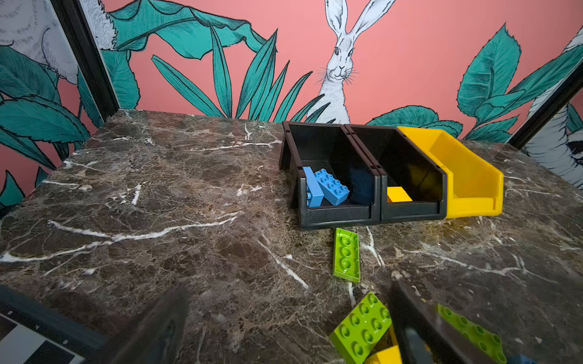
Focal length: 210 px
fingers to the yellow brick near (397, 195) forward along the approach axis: 222 mm
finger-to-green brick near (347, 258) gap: 201 mm
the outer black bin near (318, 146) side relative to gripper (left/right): Right
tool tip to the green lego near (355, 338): 156 mm
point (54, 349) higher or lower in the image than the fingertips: Lower
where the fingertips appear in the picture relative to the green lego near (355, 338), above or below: Above
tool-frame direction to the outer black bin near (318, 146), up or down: Down
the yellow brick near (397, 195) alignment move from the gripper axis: Right by 187 mm, down by 89 mm
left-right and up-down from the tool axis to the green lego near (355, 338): Right by 69 mm, down by 131 mm
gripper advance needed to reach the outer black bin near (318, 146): 323 mm
